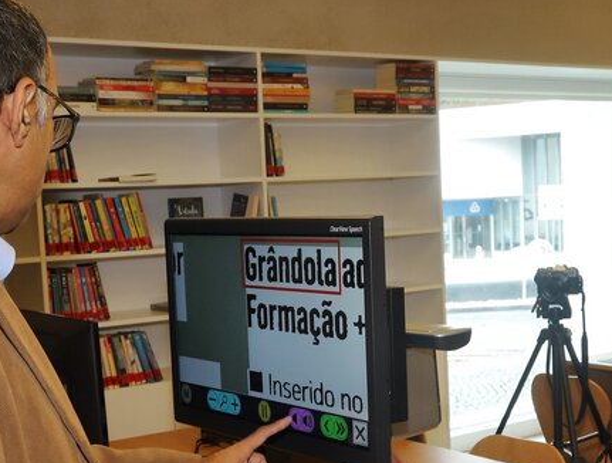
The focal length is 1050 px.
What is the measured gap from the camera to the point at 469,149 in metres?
6.36

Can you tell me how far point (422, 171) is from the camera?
17.9 feet

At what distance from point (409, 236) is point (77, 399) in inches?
135

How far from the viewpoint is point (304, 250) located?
1.76 meters

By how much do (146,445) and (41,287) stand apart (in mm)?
1441

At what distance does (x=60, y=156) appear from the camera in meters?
4.54

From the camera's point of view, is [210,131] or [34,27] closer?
[34,27]

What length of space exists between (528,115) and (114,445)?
4.19 m

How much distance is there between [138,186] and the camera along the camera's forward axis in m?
4.62

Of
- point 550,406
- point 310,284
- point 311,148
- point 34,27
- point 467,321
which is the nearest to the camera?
point 34,27

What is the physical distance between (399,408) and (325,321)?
49 centimetres

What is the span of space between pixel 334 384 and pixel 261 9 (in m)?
3.67

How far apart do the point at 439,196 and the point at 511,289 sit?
1.30 metres

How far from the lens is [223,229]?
6.45ft

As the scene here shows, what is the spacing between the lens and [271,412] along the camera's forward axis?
1874 mm

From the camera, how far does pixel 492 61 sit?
575cm

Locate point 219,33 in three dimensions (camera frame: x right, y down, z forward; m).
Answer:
(-0.39, -0.90, 5.04)

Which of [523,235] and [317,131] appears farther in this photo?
[523,235]

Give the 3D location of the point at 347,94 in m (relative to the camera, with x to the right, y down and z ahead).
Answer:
(0.21, -0.66, 5.23)

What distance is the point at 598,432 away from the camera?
13.6 feet

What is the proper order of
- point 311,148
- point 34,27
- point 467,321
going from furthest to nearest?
point 467,321
point 311,148
point 34,27

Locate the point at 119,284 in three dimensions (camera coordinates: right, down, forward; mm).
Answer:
(-836, 249, 4900)

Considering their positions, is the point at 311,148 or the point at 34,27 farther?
the point at 311,148
